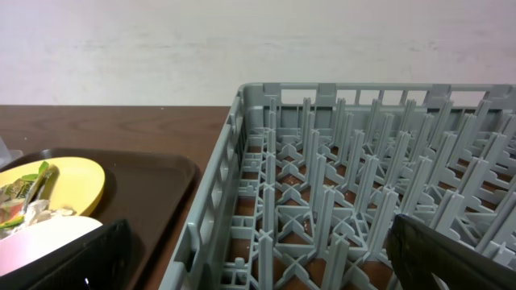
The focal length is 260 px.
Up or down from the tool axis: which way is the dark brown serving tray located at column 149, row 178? In the gripper's own frame, pointing straight at the dark brown serving tray located at column 149, row 178 requires the gripper to move down.
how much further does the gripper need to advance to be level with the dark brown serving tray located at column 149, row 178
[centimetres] I'd say 26.1 centimetres.
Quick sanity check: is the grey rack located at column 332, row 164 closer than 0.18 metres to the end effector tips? Nope
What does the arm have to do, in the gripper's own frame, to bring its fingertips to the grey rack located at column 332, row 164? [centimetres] In the end effector's frame, the offset from the fingertips to the grey rack located at column 332, row 164 is 11.1 centimetres right, 11.7 centimetres down and 26.7 centimetres forward.
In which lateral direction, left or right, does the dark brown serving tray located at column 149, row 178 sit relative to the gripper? Left for the dark brown serving tray located at column 149, row 178.
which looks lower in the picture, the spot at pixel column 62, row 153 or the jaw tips The jaw tips are lower in the picture.
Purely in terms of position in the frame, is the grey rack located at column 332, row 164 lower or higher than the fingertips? The grey rack located at column 332, row 164 is higher in the frame.
